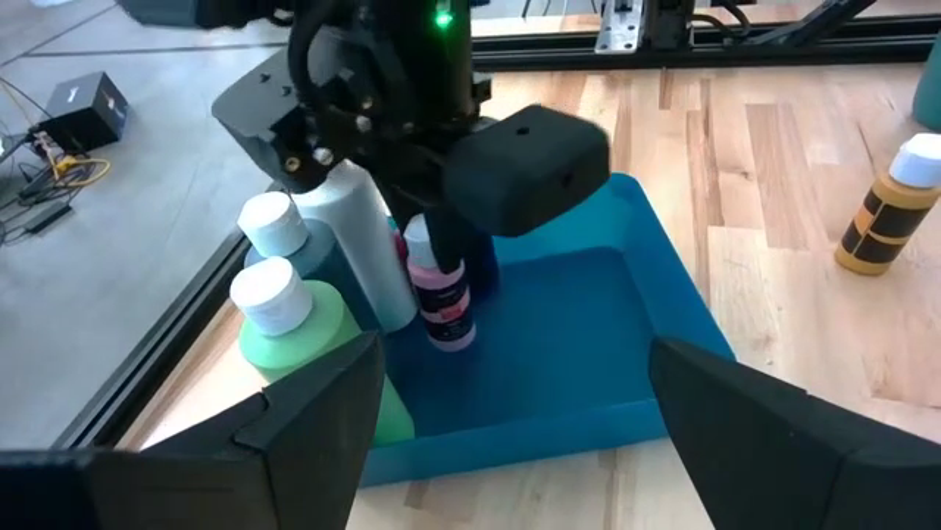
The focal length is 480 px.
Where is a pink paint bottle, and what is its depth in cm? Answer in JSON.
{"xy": [443, 292], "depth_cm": 28.8}
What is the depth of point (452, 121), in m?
0.212
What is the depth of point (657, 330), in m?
0.337
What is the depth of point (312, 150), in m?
0.180
